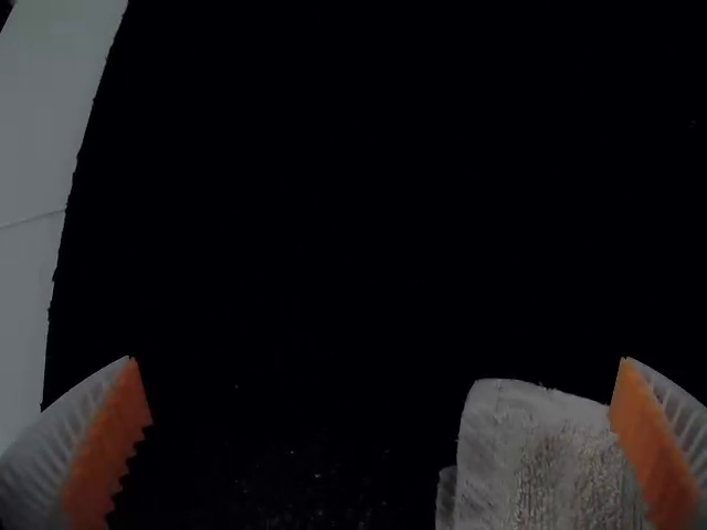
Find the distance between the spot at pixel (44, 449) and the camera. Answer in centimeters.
Maybe 8.9 centimeters.
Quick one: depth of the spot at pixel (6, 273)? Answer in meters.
Estimated at 0.315 meters.
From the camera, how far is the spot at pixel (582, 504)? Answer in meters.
The spot at pixel (582, 504) sits about 0.164 meters away.
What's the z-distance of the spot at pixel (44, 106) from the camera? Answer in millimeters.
It's 360 millimeters away.
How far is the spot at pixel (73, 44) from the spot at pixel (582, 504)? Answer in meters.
It's about 0.444 meters.
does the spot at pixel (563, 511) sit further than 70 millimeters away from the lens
yes
